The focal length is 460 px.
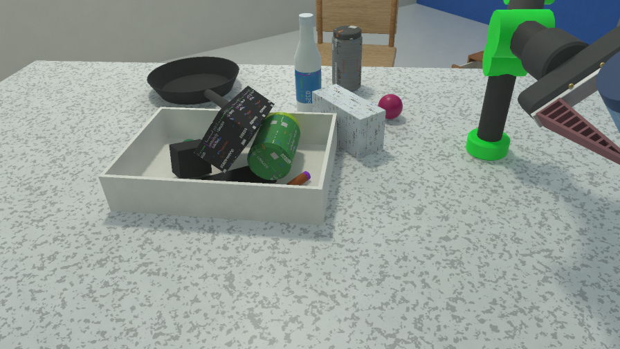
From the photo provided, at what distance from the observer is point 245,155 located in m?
0.950

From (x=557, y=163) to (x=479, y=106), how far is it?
10.40 inches

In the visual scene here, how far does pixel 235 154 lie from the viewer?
774mm

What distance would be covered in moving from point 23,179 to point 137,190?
11.83 inches

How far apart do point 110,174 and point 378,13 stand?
1865 millimetres

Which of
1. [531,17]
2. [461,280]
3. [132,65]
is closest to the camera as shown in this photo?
[531,17]

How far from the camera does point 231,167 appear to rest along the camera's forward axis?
0.916 m

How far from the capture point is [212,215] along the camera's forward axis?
0.789 metres

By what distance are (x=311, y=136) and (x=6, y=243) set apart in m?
0.579

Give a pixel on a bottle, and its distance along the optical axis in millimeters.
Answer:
(306, 65), 1002 millimeters

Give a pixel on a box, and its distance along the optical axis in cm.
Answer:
(234, 128), 75.4 cm

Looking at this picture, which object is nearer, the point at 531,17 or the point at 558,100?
the point at 558,100

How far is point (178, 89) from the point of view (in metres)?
1.229

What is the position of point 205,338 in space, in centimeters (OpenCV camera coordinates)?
(-13.5, 21.3, 59.4)

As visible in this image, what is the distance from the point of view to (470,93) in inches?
45.83

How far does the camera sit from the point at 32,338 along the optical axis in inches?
23.76

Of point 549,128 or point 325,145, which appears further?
point 325,145

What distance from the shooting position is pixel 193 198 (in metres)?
0.774

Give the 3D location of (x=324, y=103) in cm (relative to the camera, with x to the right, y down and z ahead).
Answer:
(3.1, -14.9, 96.4)
